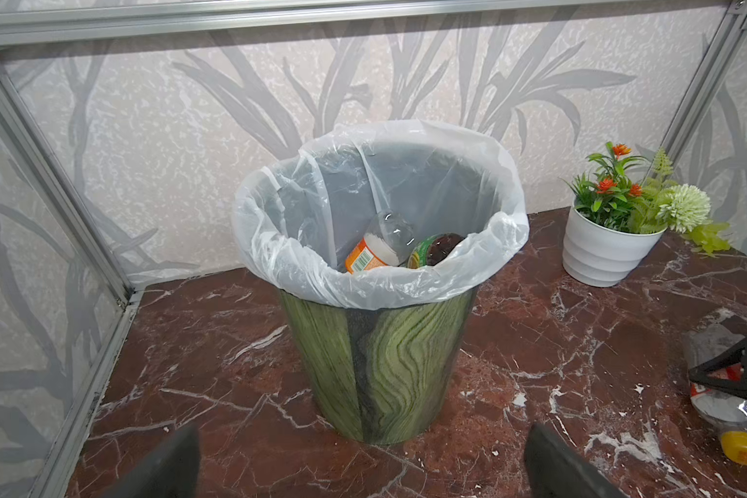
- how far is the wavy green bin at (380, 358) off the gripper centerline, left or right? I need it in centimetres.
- right: 2 centimetres
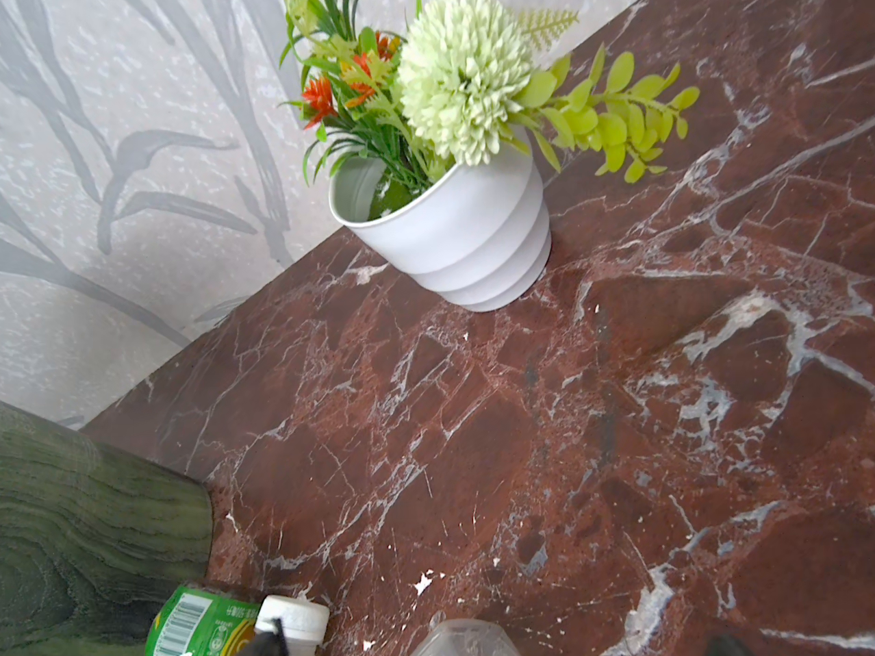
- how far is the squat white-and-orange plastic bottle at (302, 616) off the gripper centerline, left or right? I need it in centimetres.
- left: 11 centimetres
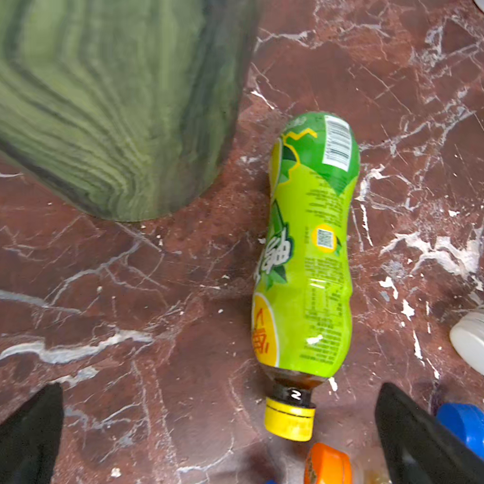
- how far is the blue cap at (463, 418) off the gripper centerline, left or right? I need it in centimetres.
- right: 17 centimetres
